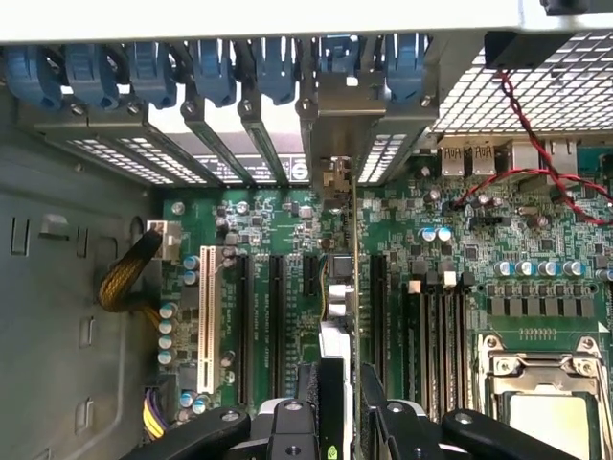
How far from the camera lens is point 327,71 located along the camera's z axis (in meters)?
0.125

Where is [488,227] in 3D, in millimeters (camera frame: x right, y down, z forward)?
(113, -4, 232)

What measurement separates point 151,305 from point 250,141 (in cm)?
13.1

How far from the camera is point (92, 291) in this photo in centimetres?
18.2

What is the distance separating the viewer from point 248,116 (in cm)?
13.3

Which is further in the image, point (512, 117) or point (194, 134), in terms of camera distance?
point (512, 117)

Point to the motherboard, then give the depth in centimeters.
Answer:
(460, 249), 23.2 centimeters

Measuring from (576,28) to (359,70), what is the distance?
0.195 feet

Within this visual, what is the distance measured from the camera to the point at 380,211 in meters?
0.236

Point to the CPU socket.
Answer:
[546, 393]

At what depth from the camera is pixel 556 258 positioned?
0.747 feet

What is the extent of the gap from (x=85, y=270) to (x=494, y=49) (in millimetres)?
187

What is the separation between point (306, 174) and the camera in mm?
229

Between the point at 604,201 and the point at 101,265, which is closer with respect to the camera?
the point at 101,265

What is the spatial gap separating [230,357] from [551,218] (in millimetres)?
213

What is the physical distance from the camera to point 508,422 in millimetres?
216

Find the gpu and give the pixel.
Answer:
(353,249)

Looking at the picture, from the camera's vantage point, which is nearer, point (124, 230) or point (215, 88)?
point (215, 88)

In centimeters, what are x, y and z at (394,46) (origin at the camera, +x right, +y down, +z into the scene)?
(2.7, -5.7, 11.4)

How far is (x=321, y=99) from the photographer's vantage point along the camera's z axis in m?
0.126
